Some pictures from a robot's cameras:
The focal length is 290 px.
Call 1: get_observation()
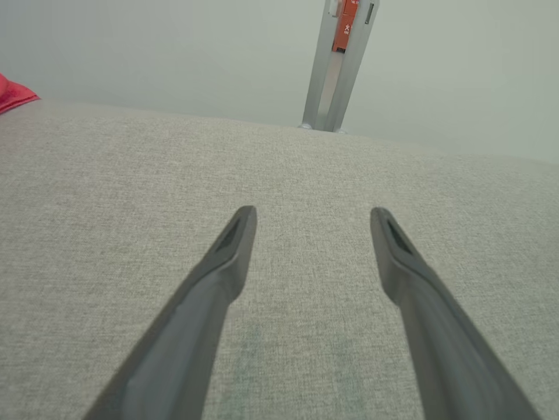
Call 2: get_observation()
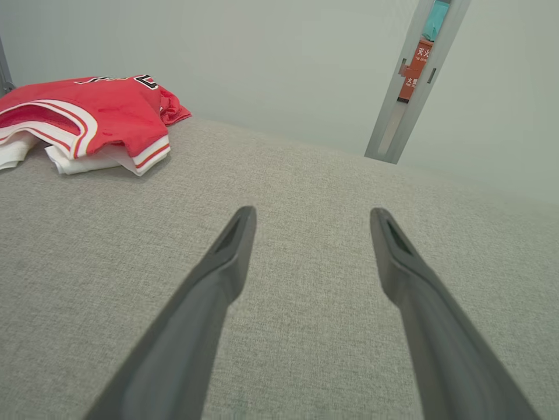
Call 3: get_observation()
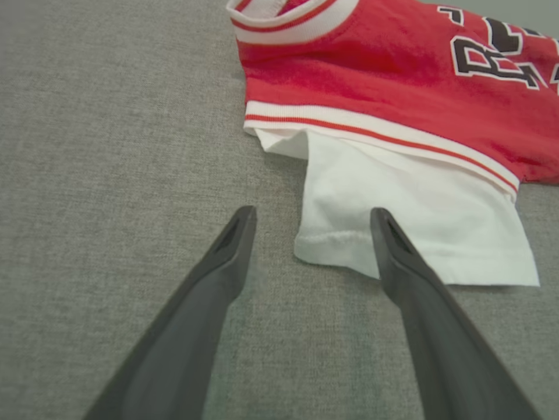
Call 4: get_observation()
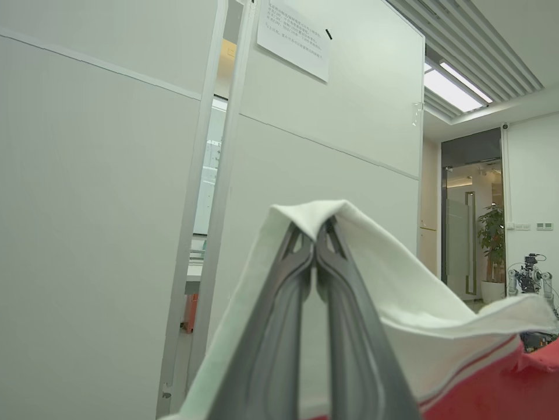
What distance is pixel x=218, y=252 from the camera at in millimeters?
818 mm
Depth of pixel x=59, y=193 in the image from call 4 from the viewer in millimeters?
650 mm
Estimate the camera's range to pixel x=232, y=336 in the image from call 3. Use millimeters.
114 mm
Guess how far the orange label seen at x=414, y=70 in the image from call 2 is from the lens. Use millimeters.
633 mm
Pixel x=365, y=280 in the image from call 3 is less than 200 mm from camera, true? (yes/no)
yes
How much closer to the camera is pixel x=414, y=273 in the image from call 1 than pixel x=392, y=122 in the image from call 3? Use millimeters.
86 mm
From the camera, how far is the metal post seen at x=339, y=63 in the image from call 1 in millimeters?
586 mm
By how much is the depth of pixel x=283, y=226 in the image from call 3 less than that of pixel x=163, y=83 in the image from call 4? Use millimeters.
640 mm
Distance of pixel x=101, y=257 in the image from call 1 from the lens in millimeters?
174 mm
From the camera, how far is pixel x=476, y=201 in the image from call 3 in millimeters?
140 mm
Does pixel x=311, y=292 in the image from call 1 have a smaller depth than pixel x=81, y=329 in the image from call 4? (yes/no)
yes
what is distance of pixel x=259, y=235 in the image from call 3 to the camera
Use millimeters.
130 mm
